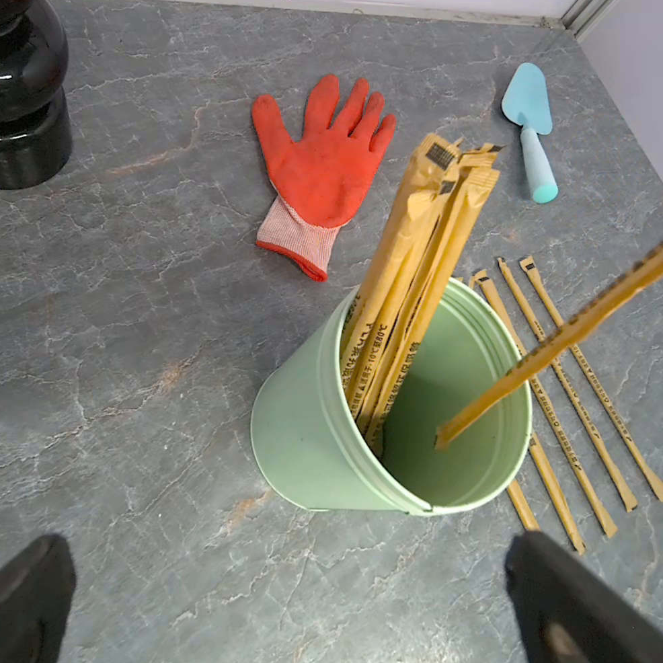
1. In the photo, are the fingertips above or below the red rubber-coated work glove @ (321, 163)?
Below
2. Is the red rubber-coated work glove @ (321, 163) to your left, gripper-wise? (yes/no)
No
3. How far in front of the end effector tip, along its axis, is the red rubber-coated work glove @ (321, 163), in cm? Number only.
37.6
